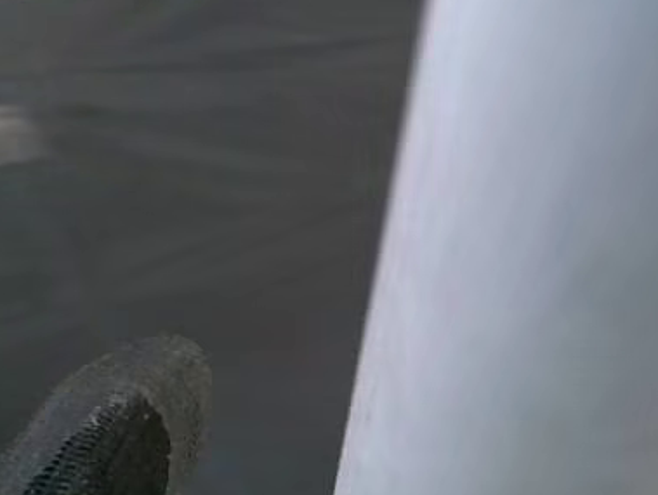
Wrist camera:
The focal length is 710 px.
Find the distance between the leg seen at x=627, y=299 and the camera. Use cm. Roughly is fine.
5 cm
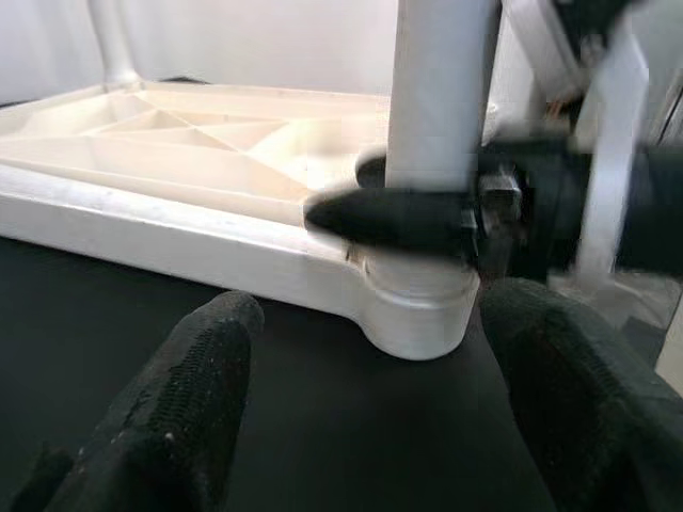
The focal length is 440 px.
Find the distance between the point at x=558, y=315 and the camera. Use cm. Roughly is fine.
7 cm
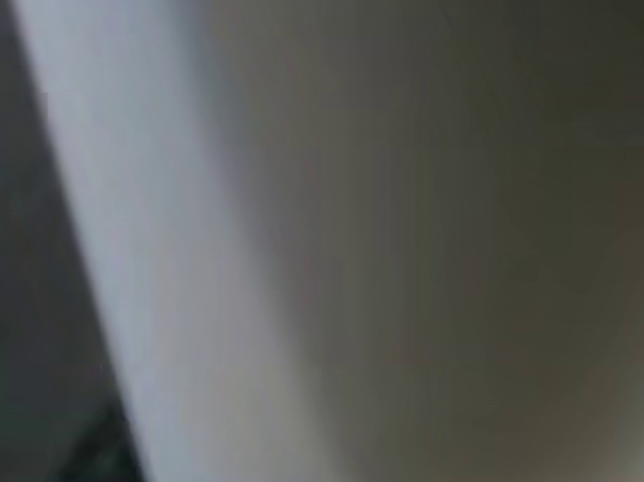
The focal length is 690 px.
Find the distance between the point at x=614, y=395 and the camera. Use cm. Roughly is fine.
5 cm
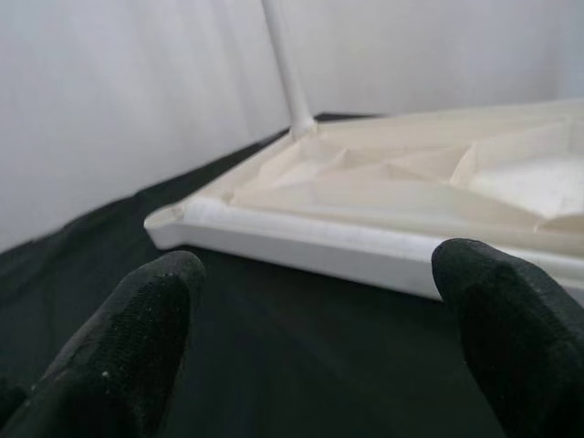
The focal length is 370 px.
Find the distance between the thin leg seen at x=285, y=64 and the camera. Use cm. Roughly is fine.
47 cm
